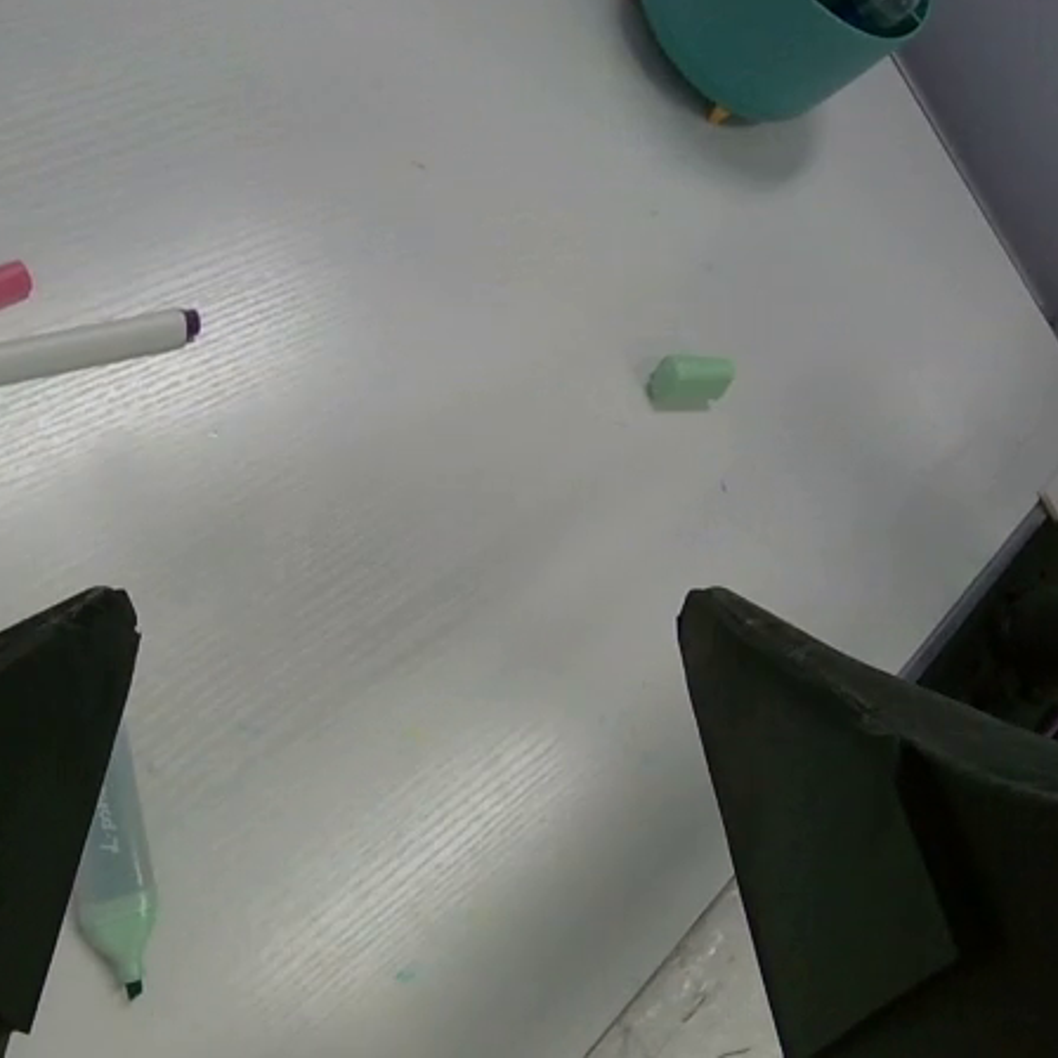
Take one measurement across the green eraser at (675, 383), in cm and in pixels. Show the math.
Actual size ≈ 4.4 cm
Edges: (645, 383), (730, 383)
Size in the image = 730 - 645 = 85 px
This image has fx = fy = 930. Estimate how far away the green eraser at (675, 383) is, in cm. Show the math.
Distance from the camera = focal length × actual size / size in the image = 930 × 4.4 / 85 = 48.1 cm
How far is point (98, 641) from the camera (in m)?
0.14
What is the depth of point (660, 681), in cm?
41.9
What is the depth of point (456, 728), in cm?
36.6
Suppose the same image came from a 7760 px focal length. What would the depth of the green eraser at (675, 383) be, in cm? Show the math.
Distance from the camera = focal length × actual size / size in the image = 7760 × 4.4 / 85 = 401.7 cm
